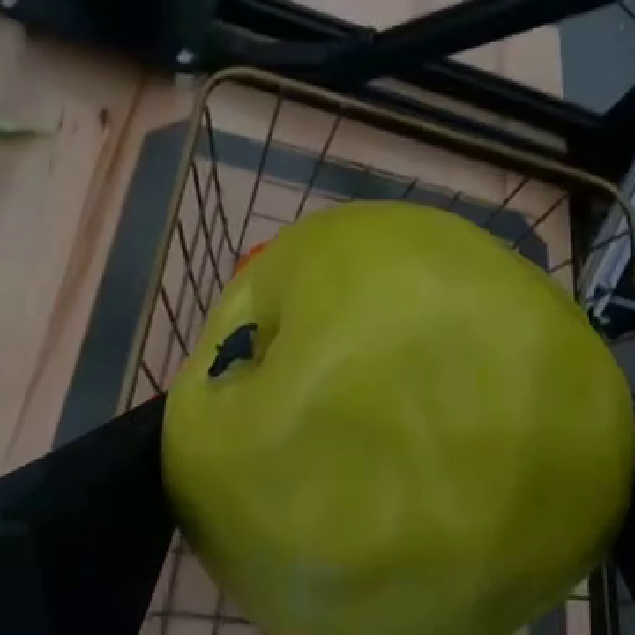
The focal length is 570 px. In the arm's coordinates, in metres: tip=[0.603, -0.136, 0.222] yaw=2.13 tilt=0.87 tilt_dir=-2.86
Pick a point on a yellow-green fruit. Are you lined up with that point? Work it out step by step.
Yellow-green fruit: pixel (399, 415)
Going straight down, the gripper lands at: (391, 422)
Offset right in the picture ~ -0.014 m
Offset up in the picture ~ -0.010 m
Picture right, in the arm's axes = (cos(yaw), sin(yaw)) = (cos(2.13), sin(2.13)) = (-0.531, 0.848)
Picture up, in the arm's axes = (-sin(yaw), cos(yaw)) = (-0.848, -0.531)
Move = offset right * picture right + offset up * picture up = -0.014 * (-0.531, 0.848) + (-0.010) * (-0.848, -0.531) = (0.016, -0.007) m
Goal = tip + move = (0.603, -0.136) + (0.016, -0.007) = (0.619, -0.143) m
Distance to move = sqrt(0.016**2 + (-0.007)**2) = 0.017 m
Lined up (within 0.02 m)? 0.017 < 0.02, so yes
